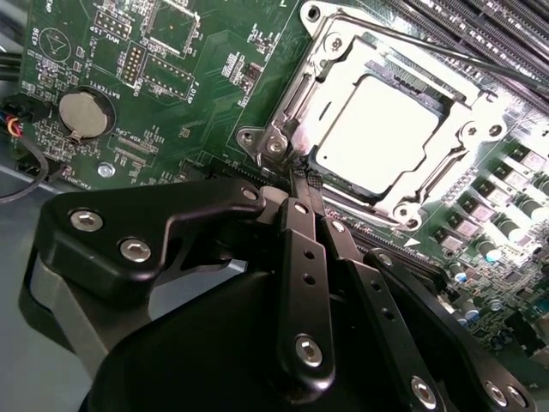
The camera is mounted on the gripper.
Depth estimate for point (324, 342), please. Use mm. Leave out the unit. 67
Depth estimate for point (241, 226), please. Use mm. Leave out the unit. 107
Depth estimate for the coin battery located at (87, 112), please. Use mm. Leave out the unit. 142
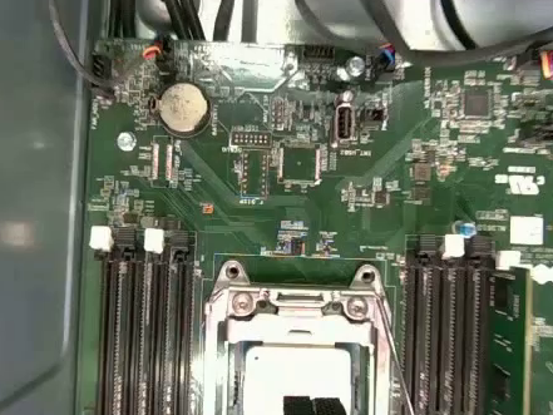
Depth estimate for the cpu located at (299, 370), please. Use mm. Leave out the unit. 196
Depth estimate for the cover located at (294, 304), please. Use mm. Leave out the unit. 199
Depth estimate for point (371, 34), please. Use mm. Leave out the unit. 223
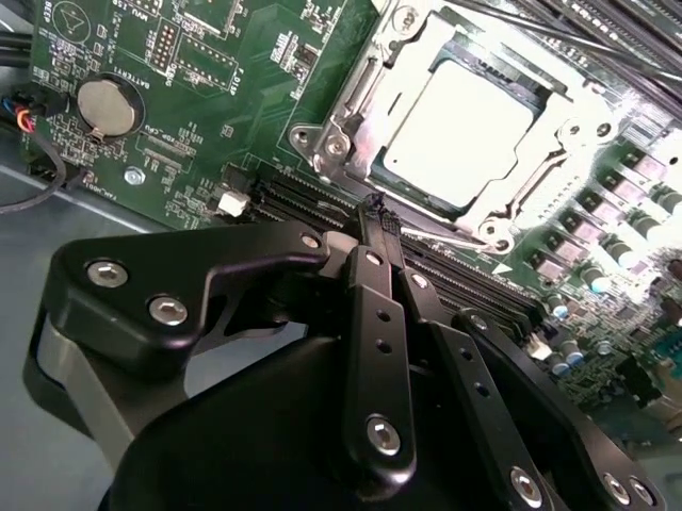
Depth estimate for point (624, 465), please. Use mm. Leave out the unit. 84
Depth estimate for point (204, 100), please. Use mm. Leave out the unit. 152
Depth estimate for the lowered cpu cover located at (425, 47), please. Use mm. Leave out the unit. 133
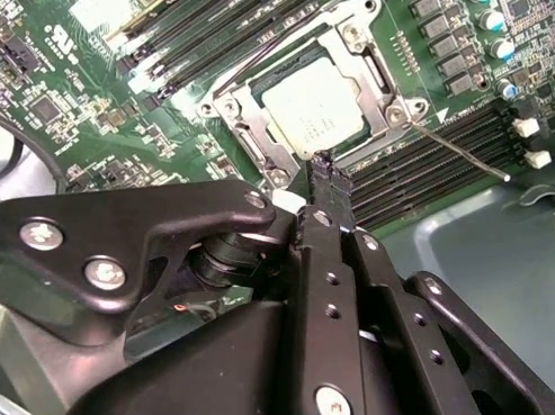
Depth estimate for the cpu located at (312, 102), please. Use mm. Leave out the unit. 221
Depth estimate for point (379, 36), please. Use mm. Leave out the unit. 211
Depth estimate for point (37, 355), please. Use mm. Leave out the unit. 65
